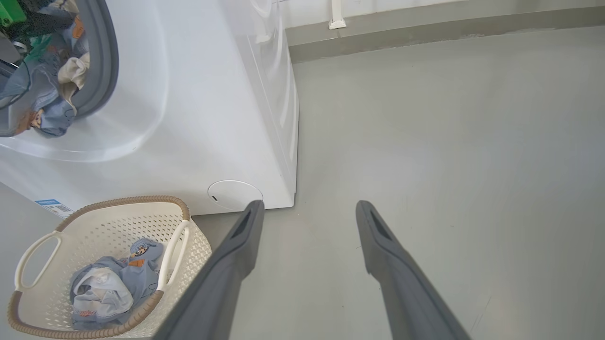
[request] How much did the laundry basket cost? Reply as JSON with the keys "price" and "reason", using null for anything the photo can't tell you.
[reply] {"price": null, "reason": "The photo does not show what the basket cost."}
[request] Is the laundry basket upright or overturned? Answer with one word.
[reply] Upright
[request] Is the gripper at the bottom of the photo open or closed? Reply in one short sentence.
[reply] The gripper is open.
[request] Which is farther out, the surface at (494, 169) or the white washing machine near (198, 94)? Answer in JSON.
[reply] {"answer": "surface at (494, 169)"}
